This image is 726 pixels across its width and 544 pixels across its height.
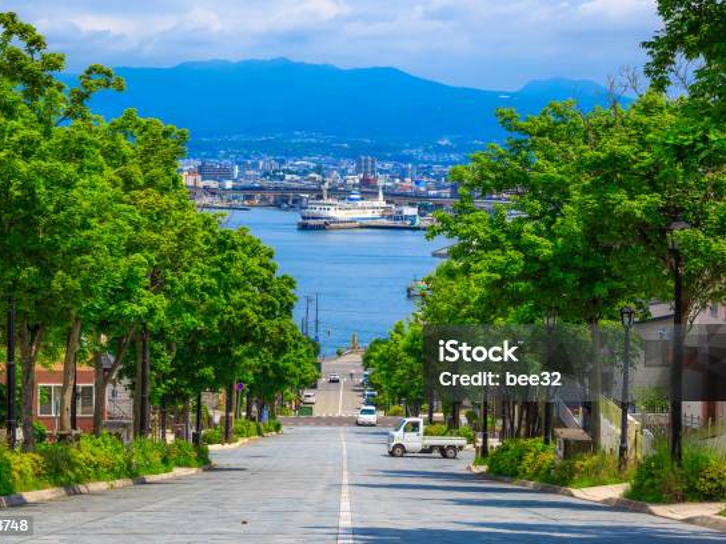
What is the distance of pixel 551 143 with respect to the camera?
46997 millimetres

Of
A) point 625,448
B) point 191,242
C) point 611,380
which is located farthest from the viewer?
point 611,380

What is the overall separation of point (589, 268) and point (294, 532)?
23652 mm

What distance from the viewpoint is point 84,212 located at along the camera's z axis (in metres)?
31.2

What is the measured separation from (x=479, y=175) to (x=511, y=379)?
16728 mm

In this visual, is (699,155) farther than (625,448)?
No

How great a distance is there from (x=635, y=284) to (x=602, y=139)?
17.3 feet

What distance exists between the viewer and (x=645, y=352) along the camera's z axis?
76644 mm

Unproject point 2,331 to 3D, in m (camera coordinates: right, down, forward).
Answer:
(-11.75, 1.93, 46.42)

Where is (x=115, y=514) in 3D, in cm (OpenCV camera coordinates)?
(-446, 436, 2571)

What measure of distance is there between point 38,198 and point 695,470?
15.4 metres

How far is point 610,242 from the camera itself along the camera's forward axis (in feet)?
127

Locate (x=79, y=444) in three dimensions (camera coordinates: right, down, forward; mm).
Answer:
(-8076, 4922, 40645)

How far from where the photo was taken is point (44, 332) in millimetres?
41790

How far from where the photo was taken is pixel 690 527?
1006 inches

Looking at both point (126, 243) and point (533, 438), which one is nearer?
point (126, 243)

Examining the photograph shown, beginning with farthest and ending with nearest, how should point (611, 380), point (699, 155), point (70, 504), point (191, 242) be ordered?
1. point (611, 380)
2. point (191, 242)
3. point (70, 504)
4. point (699, 155)

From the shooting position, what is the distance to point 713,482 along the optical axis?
101ft

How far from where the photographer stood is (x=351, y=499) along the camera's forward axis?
32686 millimetres

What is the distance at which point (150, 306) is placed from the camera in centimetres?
4466

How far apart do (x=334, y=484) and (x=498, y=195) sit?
42.9 ft

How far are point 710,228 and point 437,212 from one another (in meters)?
15.5

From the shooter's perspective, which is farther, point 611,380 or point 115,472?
point 611,380
